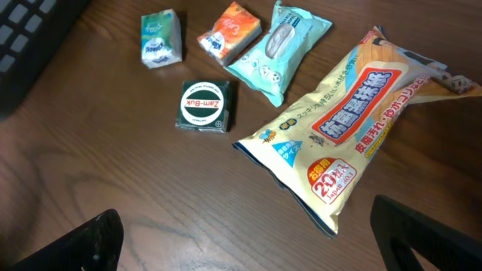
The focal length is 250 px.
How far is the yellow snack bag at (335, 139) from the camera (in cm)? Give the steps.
True size ≈ 16.9 cm
Opposite edges: (286, 187), (423, 56)
Size in pixels = √((423 − 286)² + (187 − 56)²) = 190 px
Distance = focal length × true size ÷ size in pixels = 250 × 16.9 ÷ 190 = 22.2 cm
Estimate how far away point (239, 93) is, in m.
0.32
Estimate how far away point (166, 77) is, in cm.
35.3
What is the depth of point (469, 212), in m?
0.24
